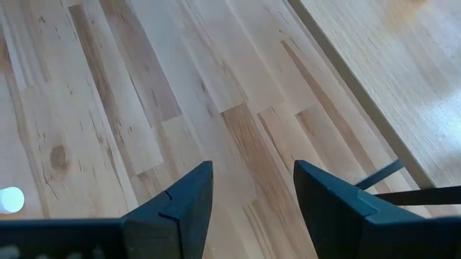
Which direction and how far sideways to align the fingertips with the white cap? Answer: left 0.251 metres
How much does the wrist need to advance for the fingertips to be even with the white cap? Answer: 0.110 metres
